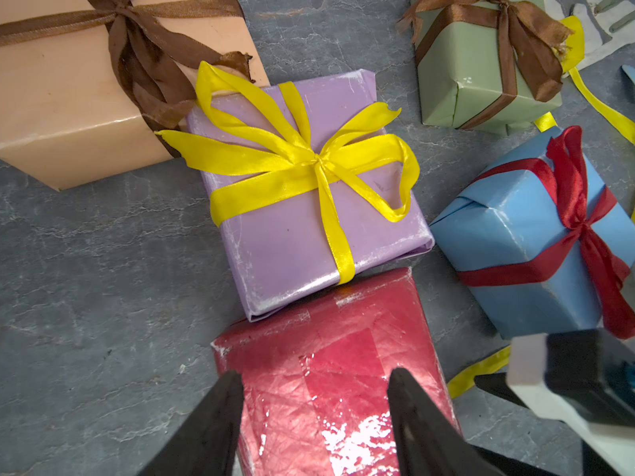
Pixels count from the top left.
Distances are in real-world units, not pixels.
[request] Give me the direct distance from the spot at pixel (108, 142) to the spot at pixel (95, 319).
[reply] 4.7 inches
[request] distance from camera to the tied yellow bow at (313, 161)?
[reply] 6.7 inches
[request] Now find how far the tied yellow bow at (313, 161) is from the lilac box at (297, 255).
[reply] 2.2 inches
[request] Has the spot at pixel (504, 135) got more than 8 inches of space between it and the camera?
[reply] yes
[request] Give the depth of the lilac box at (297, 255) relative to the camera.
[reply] 6.4 inches
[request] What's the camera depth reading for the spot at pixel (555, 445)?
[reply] 11.2 inches
